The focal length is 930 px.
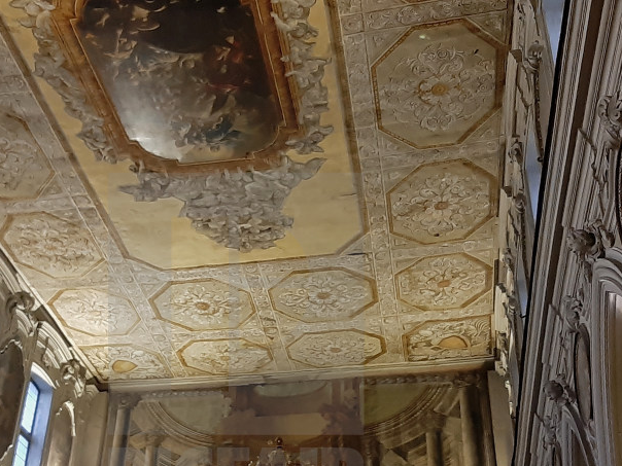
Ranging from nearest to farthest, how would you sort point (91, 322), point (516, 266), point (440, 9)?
point (440, 9)
point (516, 266)
point (91, 322)

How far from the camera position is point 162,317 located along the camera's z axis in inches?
674

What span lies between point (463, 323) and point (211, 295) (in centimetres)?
475

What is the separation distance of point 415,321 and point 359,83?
6725 mm

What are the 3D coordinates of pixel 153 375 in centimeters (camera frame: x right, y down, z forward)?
(-331, 301, 1922)

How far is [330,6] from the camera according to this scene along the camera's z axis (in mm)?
10676

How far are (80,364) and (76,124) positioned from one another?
24.8 ft

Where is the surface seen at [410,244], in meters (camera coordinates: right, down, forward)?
(1.57, 0.19, 14.99)

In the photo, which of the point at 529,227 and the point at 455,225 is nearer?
the point at 529,227

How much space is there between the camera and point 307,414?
62.2 feet

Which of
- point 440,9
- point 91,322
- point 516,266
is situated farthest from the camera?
point 91,322

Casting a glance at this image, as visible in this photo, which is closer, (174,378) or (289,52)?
(289,52)

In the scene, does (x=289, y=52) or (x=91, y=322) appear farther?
(x=91, y=322)

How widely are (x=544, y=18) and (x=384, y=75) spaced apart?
3030 mm

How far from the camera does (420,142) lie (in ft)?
41.9

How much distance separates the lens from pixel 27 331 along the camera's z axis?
16.2 metres

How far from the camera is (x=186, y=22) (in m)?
10.8

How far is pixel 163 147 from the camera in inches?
502

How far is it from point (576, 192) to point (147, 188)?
24.4 feet

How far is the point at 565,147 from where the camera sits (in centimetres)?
757

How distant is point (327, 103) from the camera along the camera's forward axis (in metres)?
12.0

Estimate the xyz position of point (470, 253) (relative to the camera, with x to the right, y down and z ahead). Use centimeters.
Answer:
(257, 34, 1531)

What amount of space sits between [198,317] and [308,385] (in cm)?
330
